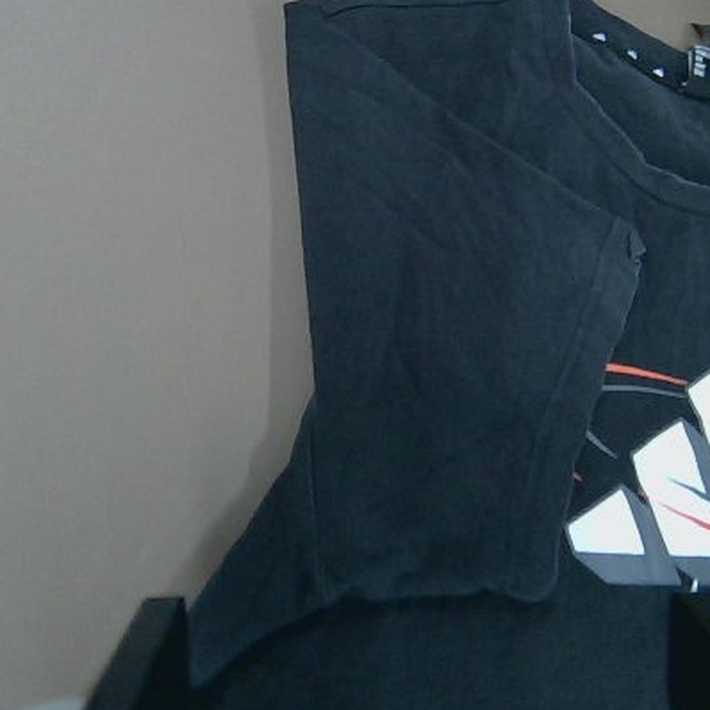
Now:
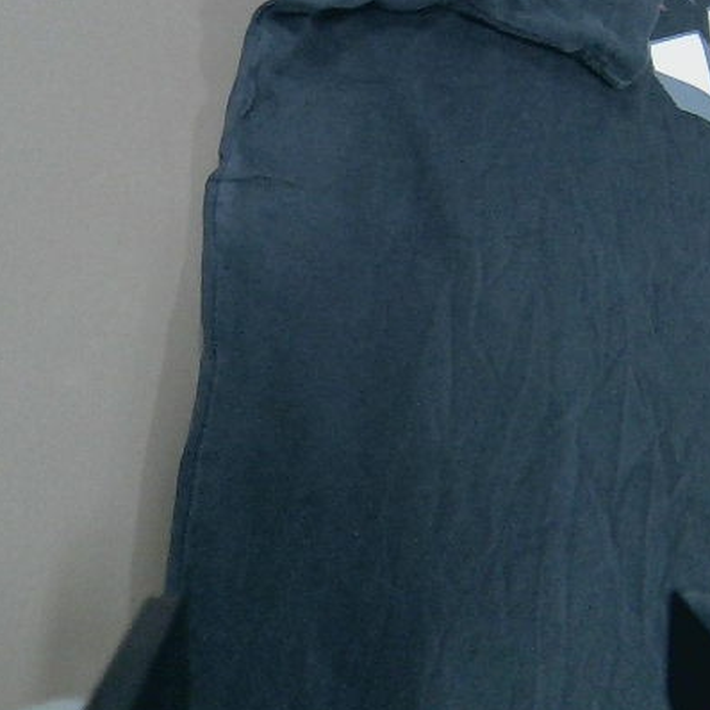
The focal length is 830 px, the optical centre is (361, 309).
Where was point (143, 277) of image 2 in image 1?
out of view
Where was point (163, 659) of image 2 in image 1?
on the gripper
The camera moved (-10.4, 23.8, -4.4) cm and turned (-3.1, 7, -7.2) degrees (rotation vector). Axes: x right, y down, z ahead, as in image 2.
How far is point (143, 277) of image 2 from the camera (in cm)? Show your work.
In image 1: out of view, so can't triangulate
Depth by eye ≈ 25.1 cm
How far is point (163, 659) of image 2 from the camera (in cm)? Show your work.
In image 1: it moves with the camera, so can't triangulate
Depth by eye ≈ 12.5 cm
